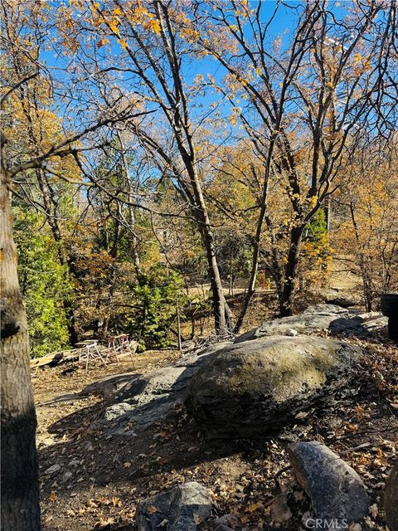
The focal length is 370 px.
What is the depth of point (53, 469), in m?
4.36
